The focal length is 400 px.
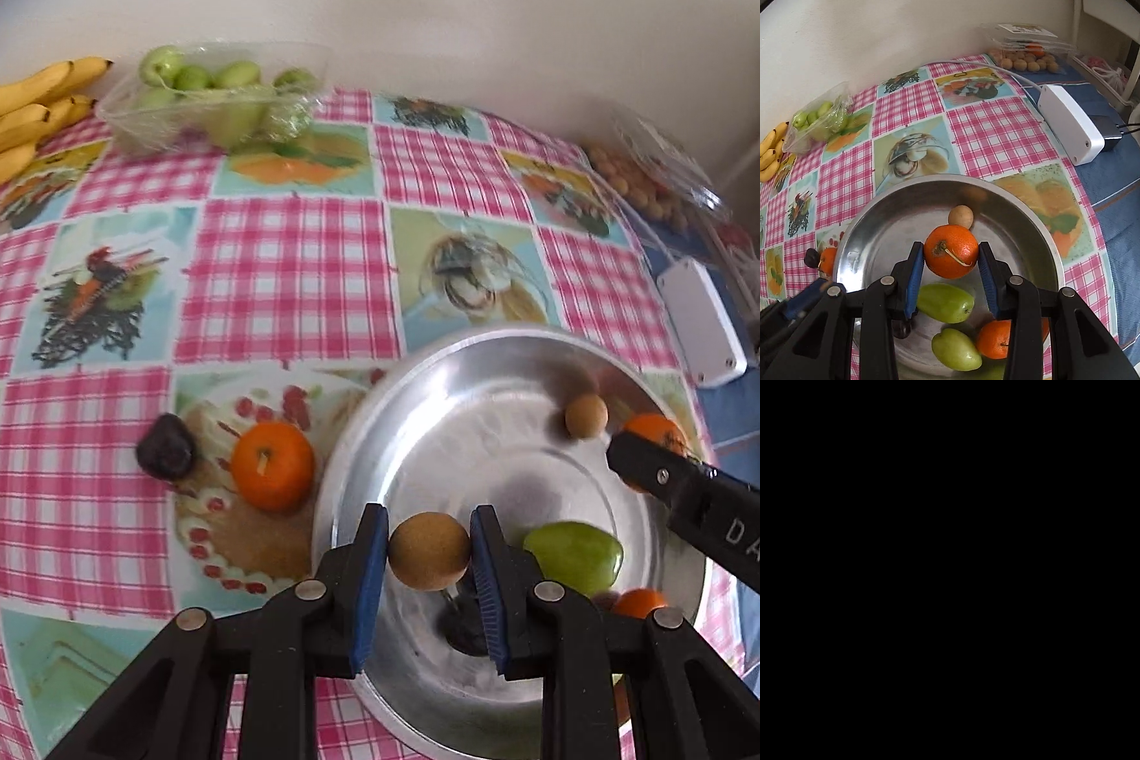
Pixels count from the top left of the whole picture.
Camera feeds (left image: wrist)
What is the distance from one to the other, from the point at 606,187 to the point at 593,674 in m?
0.43

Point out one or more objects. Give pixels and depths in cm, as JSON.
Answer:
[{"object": "big metal bowl", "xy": [418, 407], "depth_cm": 18.7}, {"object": "dark purple fruit", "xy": [167, 447], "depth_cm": 15.2}, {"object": "small round brown fruit", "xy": [429, 552], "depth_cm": 10.6}, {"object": "pink checked tablecloth", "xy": [288, 265], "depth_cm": 22.5}]

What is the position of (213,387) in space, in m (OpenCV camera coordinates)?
(-0.083, 0.003, 0.187)

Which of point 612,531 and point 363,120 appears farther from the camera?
point 363,120

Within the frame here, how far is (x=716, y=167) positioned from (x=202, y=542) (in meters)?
0.74

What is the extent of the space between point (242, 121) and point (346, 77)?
16.4 centimetres

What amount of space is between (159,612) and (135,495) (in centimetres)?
5.5

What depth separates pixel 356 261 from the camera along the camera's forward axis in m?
0.23

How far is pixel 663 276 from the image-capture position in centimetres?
29.7

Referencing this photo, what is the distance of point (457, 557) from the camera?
10.7 cm

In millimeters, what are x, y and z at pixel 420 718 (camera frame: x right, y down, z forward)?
(12, 138, 119)

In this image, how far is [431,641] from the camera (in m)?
0.15

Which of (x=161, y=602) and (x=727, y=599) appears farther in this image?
(x=727, y=599)

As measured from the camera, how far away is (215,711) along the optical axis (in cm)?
5.0

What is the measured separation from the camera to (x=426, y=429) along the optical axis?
0.20 m

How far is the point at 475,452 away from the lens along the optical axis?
199 millimetres

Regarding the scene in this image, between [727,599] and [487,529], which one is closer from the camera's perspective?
[487,529]

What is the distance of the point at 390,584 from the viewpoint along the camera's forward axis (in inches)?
6.43
